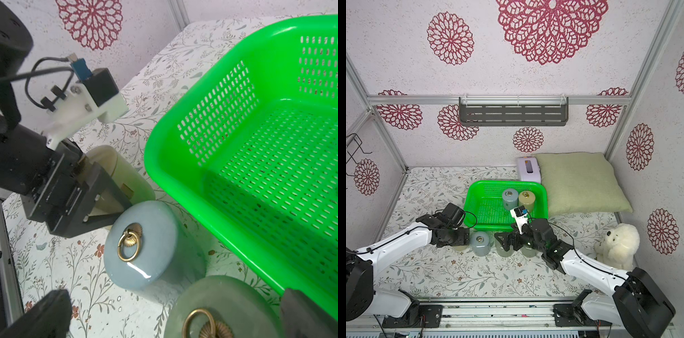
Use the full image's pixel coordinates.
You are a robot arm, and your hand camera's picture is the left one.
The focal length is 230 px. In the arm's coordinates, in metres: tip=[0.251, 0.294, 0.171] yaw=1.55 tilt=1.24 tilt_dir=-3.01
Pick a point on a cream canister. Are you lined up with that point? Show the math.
Cream canister: at (115, 166)
Where the gripper would land, going straight down: (218, 332)
Error right in the image ≈ -0.088 m
Error up in the image ≈ 0.142 m
Image right, in the arm's axes = (cos(yaw), sin(yaw)) = (cos(1.55), sin(1.55)) = (0.021, 1.000)
Image up, in the arm's axes = (-sin(yaw), cos(yaw)) = (-1.000, 0.021)
Move = error right × image right + error up × image up = -0.088 × (0.021, 1.000) + 0.142 × (-1.000, 0.021) = (-0.144, -0.085) m
Target = tip + move = (0.251, 0.294) + (-0.144, -0.085) = (0.107, 0.209) m
Length of the move = √((-0.144)² + (-0.085)²) = 0.167 m
Lined up (within 0.02 m)? 0.167 ≥ 0.02, so no
